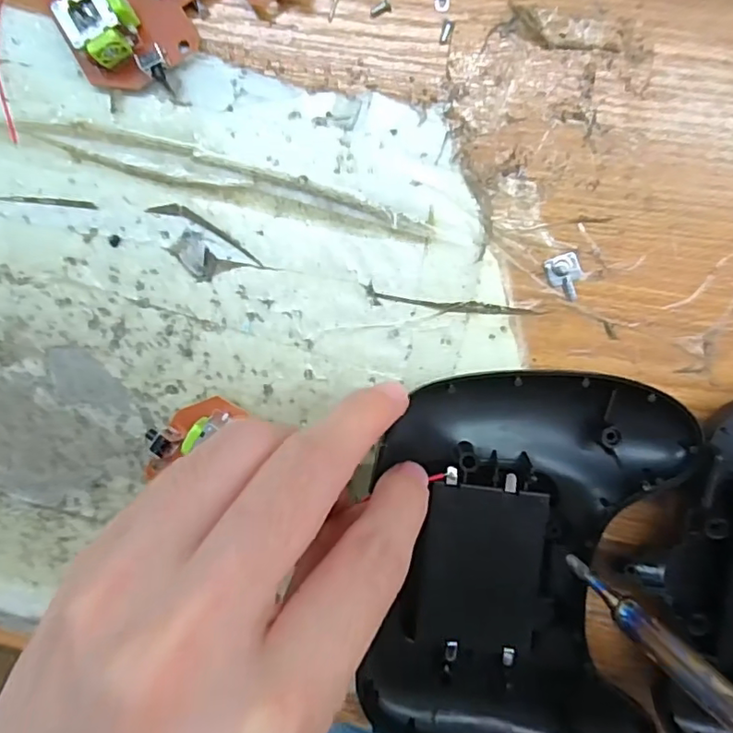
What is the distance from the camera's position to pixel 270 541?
11.3cm

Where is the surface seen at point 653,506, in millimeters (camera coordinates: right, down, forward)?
(91, 43, 188)

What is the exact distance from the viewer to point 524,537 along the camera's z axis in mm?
177

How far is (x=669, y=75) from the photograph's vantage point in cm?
16.3

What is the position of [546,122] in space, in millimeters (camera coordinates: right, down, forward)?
(55, -75, 167)

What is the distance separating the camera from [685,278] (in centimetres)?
17.4

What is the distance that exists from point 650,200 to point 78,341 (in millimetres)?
188

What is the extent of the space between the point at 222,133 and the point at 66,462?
122mm

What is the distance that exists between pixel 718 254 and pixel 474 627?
0.136m

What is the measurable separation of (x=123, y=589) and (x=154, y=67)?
14.1 cm

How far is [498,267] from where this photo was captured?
0.174 meters

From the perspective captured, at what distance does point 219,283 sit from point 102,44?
77 millimetres

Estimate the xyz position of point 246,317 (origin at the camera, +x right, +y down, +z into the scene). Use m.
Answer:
(-0.039, -0.017, 0.182)

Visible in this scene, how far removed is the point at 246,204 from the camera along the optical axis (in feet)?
0.571

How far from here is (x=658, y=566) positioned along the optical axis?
179 millimetres

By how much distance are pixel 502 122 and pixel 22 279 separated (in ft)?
0.535

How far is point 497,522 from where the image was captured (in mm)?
176

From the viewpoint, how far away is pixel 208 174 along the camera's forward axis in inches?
6.79
